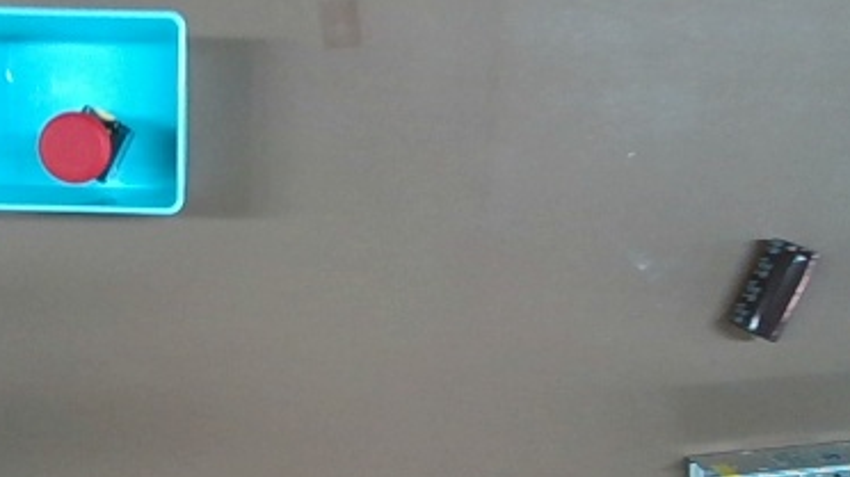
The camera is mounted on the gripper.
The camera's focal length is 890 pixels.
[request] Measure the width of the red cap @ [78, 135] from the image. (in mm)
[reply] 39 mm
